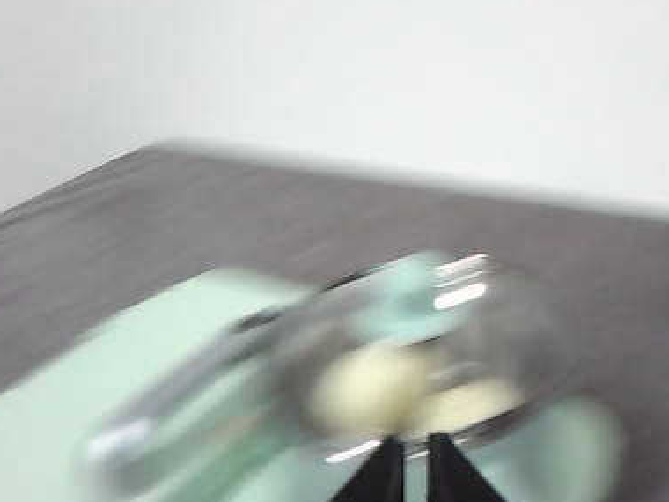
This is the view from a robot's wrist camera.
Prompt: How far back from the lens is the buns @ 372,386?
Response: About 41.4cm.

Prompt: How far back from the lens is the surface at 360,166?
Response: About 98.7cm.

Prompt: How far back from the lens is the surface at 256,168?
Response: About 104.2cm.

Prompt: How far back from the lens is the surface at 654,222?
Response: About 76.6cm.

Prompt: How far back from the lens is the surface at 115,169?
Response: About 110.3cm.

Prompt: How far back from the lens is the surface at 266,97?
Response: About 102.7cm.

